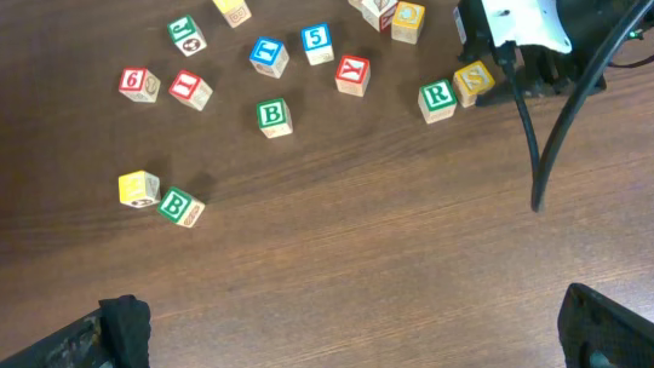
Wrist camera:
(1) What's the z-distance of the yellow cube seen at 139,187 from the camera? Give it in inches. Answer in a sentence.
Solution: Along the camera's viewing axis, the yellow cube seen at 139,187 is 16.8 inches out.
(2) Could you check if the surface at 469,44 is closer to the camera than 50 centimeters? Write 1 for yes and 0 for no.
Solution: 1
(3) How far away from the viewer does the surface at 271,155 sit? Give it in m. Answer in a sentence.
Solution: The camera sees the surface at 271,155 at a depth of 0.443 meters.
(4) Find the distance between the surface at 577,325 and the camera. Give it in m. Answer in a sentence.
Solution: From the viewpoint of this photo, the surface at 577,325 is 0.087 meters away.
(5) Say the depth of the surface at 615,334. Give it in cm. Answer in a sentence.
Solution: The surface at 615,334 sits 7.3 centimeters from the camera.
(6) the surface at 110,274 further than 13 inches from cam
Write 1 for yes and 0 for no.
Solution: 1
